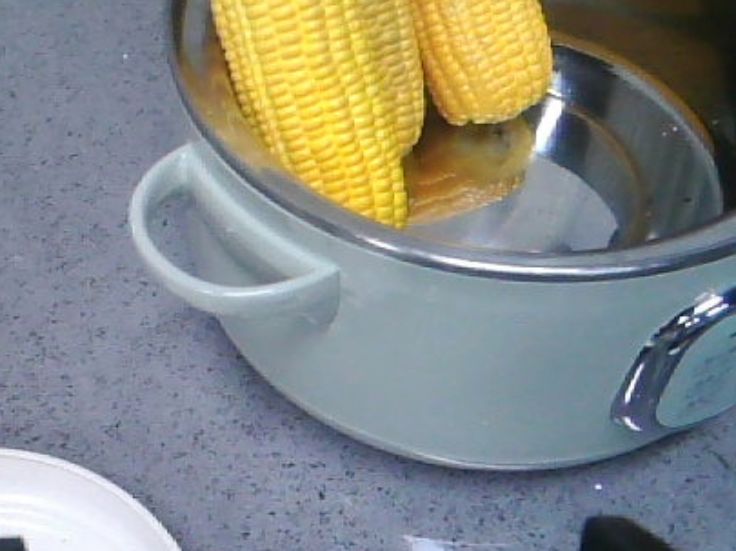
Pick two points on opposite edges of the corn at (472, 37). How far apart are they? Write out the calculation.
True size: about 4.9 cm
Endpoints: (420, 47), (546, 25)
Apparent size = sqrt((546 - 420)^2 + (47 - 25)^2) = 128 px
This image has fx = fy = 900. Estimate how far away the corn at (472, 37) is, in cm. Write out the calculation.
Distance from the camera = focal length * true size / apparent size = 900 * 4.9 / 128 = 34.5 cm
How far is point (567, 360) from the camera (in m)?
0.27
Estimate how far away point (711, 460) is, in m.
0.36
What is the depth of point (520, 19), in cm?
34.5
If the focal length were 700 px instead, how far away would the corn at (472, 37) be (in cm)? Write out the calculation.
Distance from the camera = focal length * true size / apparent size = 700 * 4.9 / 128 = 26.8 cm
